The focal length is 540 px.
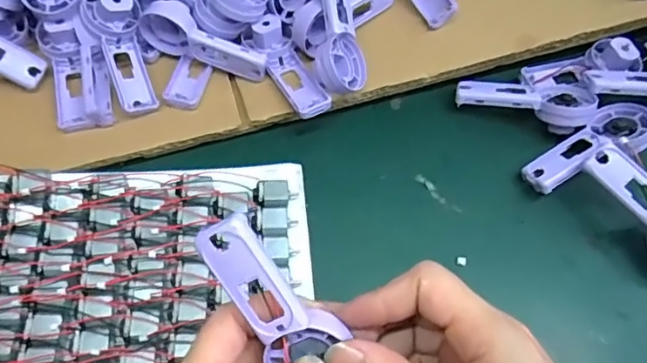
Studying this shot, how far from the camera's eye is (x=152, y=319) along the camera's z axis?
0.312 m

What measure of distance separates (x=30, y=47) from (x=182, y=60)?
4.44 inches

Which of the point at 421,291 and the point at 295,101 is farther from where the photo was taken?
the point at 295,101

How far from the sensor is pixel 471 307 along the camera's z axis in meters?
0.223

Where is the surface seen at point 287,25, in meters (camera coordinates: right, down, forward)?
(-0.026, -0.113, 0.389)

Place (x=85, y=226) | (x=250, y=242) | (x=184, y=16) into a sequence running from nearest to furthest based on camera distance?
(x=250, y=242) → (x=85, y=226) → (x=184, y=16)

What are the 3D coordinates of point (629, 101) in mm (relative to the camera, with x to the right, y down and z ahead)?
(213, -56, 385)

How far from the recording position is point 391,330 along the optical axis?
26.4 centimetres

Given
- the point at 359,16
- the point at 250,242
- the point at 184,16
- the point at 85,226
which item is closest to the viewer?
the point at 250,242

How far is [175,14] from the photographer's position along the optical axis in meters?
0.372

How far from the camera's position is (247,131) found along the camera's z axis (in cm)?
38.0

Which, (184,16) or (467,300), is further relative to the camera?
(184,16)

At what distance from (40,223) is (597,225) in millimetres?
360

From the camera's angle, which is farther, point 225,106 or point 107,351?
point 225,106

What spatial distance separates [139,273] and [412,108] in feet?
0.730

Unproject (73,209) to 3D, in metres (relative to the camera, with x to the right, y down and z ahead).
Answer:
(-0.159, 0.018, 0.341)

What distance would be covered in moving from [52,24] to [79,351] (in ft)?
0.723

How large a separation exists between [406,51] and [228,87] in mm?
135

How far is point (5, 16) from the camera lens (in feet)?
1.266

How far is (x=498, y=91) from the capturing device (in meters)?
0.390

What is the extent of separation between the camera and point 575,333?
339 mm

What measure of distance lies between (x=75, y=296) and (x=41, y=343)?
0.030 m

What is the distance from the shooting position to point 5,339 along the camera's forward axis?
0.303m
